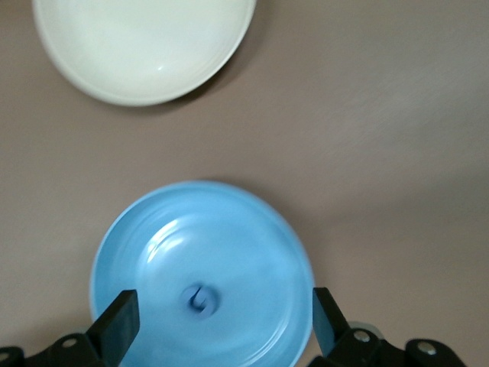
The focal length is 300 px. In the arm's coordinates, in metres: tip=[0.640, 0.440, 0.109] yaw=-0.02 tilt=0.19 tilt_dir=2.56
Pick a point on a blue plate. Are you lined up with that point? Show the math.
Blue plate: pixel (216, 265)
Where the gripper would land: (253, 247)
Gap right in the image ≈ -0.035 m
Gap up in the image ≈ -0.018 m
Image right, in the arm's axes = (cos(yaw), sin(yaw)) = (cos(-0.02), sin(-0.02)) = (1.000, -0.020)
Image up, in the arm's axes = (-sin(yaw), cos(yaw)) = (0.020, 1.000)
Move = gap right · image right + gap up · image up = -0.035 · (1.000, -0.020) + (-0.018) · (0.020, 1.000) = (-0.035, -0.017) m
New position = tip + move = (0.640, 0.440) + (-0.035, -0.017) = (0.605, 0.423) m
Distance to move = √((-0.035)² + (-0.017)²) = 0.039 m
Lined up (within 0.02 m)? 0.039 ≥ 0.02, so no
